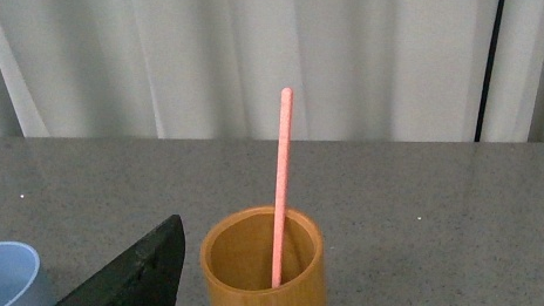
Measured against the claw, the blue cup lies left.
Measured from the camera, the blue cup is 35 cm away.
